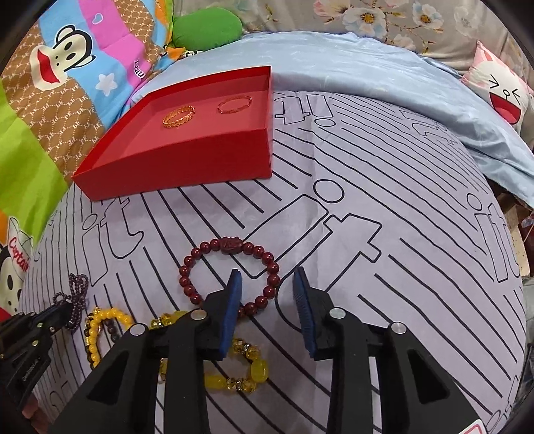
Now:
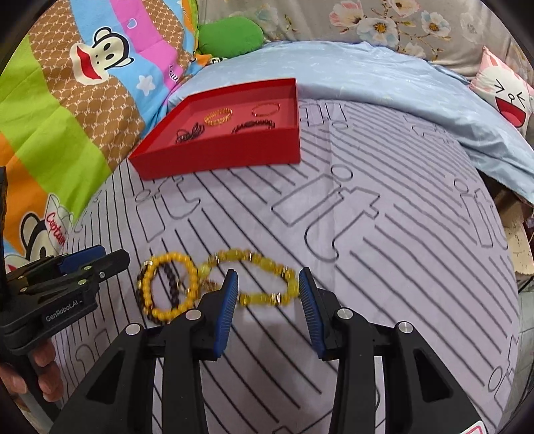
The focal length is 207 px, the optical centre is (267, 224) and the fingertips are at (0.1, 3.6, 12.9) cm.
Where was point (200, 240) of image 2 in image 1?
[141, 291]
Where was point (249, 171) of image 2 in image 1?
[204, 191]
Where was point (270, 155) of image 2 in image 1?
[233, 167]
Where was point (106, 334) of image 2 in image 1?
[68, 384]
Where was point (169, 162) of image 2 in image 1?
[116, 179]
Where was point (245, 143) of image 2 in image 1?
[204, 150]
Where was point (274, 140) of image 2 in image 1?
[238, 145]
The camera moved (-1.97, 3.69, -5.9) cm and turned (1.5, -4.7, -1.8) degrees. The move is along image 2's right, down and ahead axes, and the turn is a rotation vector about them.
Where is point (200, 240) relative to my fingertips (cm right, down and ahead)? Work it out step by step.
Same point in image 1: (141, 291)
Lens distortion: too large to triangulate
Estimated depth ~ 19.5 cm
Right of the camera ~ -6.6 cm
Down from the camera ~ 1.5 cm
Offset = (right, down, depth) - fingertips = (-6.6, 1.5, 19.5) - (0.1, 3.6, 12.9) = (-6.7, -2.1, 6.6) cm
Between the fingers? no
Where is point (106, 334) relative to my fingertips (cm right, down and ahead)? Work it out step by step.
Same point in image 1: (68, 384)
Lens distortion: too large to triangulate
Estimated depth ~ 14.4 cm
Right of the camera ~ -16.9 cm
Down from the camera ~ 11.5 cm
Offset = (right, down, depth) - fingertips = (-16.9, 11.5, 14.4) - (0.1, 3.6, 12.9) = (-17.0, 7.9, 1.5) cm
Between the fingers? no
